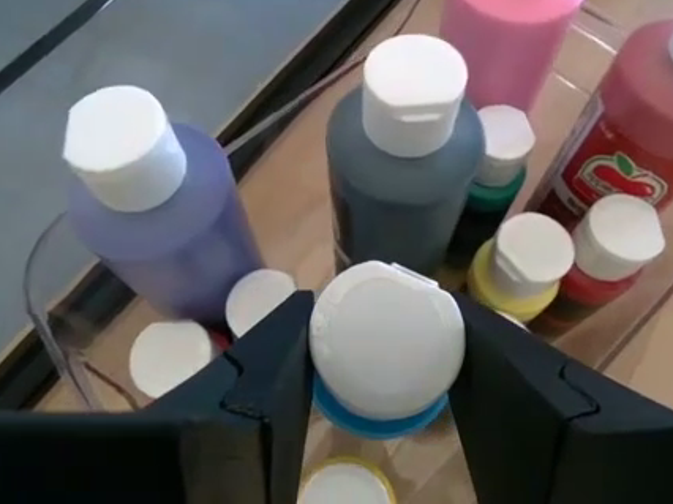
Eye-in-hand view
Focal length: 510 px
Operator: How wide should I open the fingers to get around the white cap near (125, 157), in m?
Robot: 0.025 m
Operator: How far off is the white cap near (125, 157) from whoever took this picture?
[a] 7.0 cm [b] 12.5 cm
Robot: b
